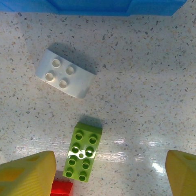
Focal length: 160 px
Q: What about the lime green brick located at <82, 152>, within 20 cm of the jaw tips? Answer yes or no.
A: Yes
